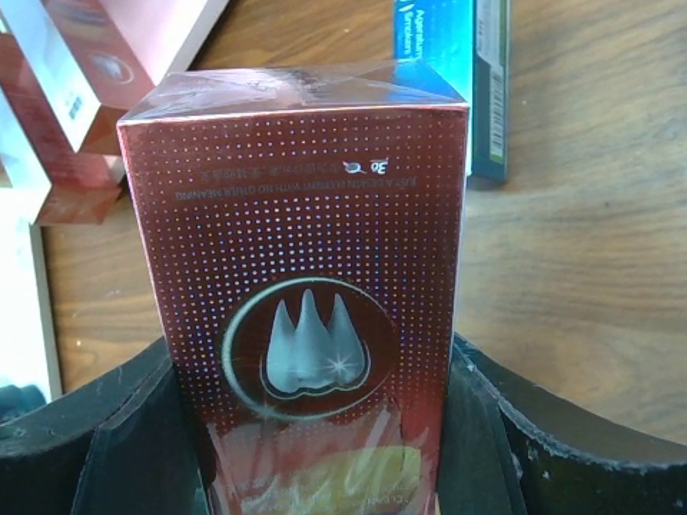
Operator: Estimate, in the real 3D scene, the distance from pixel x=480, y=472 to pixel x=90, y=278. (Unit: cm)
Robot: I get 47.9 centimeters.
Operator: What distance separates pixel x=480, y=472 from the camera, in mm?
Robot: Its depth is about 93 millimeters.
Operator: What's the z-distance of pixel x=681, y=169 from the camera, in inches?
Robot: 9.3 inches or so.
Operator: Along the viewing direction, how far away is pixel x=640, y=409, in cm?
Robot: Depth: 24.8 centimeters.
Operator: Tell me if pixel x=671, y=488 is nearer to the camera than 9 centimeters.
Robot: Yep
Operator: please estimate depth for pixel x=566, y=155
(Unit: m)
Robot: 0.262 meters, roughly.
